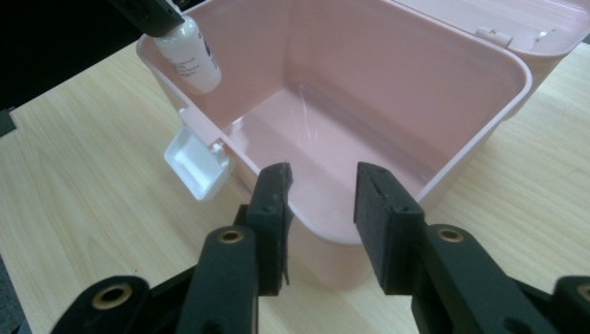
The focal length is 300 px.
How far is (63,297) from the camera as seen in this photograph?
0.812 ft

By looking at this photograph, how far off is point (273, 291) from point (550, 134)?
32.2 centimetres

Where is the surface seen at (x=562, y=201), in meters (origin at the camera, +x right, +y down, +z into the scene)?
(0.219, 0.028, 0.245)

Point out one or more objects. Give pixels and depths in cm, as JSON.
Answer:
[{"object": "white latch", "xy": [198, 163], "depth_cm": 18.0}, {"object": "bottle", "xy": [191, 59], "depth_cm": 20.3}]

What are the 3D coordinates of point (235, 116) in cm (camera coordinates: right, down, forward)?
(-6.4, -5.5, 33.1)

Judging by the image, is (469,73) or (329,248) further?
(469,73)

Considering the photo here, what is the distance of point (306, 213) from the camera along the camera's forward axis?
0.267 m

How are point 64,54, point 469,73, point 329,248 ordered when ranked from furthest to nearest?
point 64,54
point 469,73
point 329,248

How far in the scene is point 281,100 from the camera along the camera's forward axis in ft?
1.125

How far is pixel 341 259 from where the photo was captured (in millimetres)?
141

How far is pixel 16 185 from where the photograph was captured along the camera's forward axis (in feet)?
1.034

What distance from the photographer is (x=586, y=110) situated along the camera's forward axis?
288mm

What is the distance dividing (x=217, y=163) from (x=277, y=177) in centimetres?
8.4

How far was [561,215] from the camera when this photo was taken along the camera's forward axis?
0.786ft

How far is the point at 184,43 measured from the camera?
0.633ft

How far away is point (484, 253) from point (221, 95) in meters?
0.278

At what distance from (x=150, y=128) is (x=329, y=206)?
0.722ft

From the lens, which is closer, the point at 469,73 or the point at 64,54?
the point at 469,73
